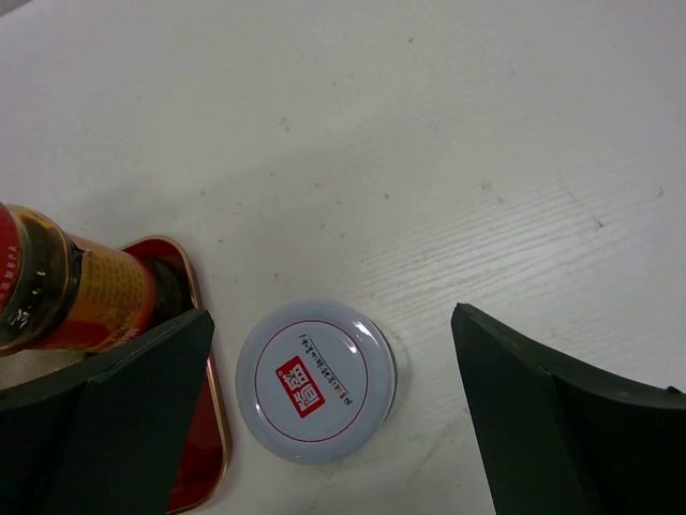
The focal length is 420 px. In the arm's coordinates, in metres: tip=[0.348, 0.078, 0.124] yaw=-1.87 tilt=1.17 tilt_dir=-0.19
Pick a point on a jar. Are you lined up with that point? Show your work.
Jar: pixel (75, 294)
Going straight down, the gripper lands at: (341, 322)
Offset right in the image ≈ -0.119 m
Offset up in the image ≈ 0.017 m
Image right, in the arm's axes = (cos(yaw), sin(yaw)) = (cos(-1.87), sin(-1.87)) = (-0.295, -0.956)
Image up, in the arm's axes = (-sin(yaw), cos(yaw)) = (0.956, -0.295)
Move = offset right · image right + offset up · image up = -0.119 · (-0.295, -0.956) + 0.017 · (0.956, -0.295) = (0.051, 0.109) m
Target = tip + move = (0.348, 0.078) + (0.051, 0.109) = (0.399, 0.187) m
Length of the move = √(0.051² + 0.109²) = 0.120 m
Lined up (within 0.02 m)? 0.120 ≥ 0.02, so no
